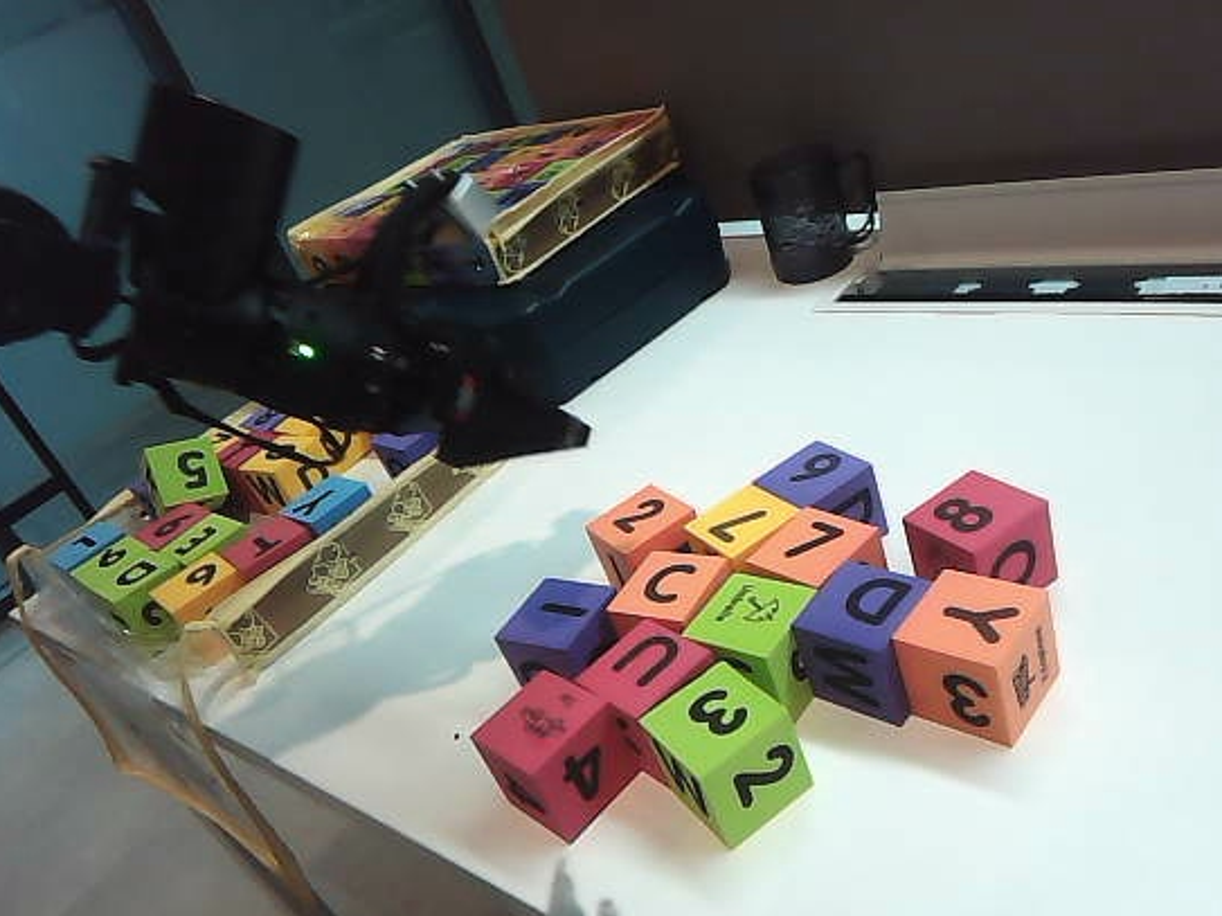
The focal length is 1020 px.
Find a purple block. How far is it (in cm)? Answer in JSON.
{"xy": [847, 624], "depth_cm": 47.3}
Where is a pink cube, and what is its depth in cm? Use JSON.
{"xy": [552, 748], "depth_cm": 46.7}
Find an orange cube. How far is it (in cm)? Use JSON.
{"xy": [977, 642], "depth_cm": 43.8}
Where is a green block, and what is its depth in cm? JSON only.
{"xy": [723, 737], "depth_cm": 44.1}
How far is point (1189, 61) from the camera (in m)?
0.719
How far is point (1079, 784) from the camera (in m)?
0.427
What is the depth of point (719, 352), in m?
0.863
